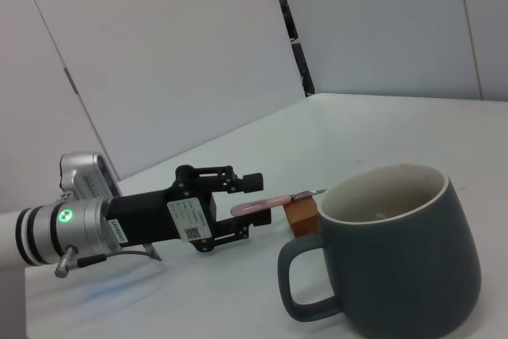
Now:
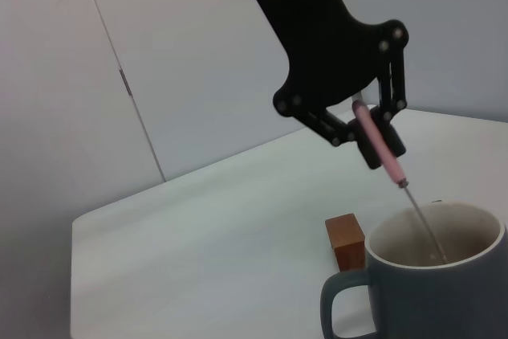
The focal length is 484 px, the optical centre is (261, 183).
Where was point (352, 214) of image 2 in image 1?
[307, 192]
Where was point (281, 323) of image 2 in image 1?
[242, 300]
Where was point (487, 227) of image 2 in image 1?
[432, 184]
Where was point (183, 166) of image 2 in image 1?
[137, 164]
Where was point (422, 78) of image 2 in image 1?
[368, 62]
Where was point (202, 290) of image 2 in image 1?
[162, 279]
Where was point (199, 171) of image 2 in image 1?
[154, 168]
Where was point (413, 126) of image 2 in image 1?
[363, 109]
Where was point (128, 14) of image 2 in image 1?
[70, 11]
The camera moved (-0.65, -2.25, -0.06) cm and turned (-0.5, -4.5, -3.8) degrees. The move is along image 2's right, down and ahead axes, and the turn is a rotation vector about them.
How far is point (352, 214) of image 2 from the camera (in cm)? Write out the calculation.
Same point in image 1: (307, 192)
Lens distortion: small
Without the rotation = (307, 192) rotated by (0.5, 4.5, 3.8) degrees = (345, 192)
Parallax in y = 192 - 214 = -22 px
Pixels from centre = 192 - 183 = 9 px
Depth = (focal length * move down - pixels from centre * move ahead) / parallax = (484 * (-2.25) - 9 * (-0.06)) / (-22) = (-1089 - (-0.54)) / (-22) = -1088.46 / (-22) = 49.5 cm
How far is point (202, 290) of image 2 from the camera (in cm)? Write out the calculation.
Same point in image 1: (162, 279)
Lens distortion: small
Without the rotation = (162, 279) rotated by (0.5, 4.5, 3.8) degrees = (195, 268)
Parallax in y = 268 - 290 = -22 px
Pixels from centre = 268 - 183 = 85 px
Depth = (focal length * move down - pixels from centre * move ahead) / parallax = (484 * (-2.25) - 85 * (-0.06)) / (-22) = (-1089 - (-5.1)) / (-22) = -1083.9 / (-22) = 49.3 cm
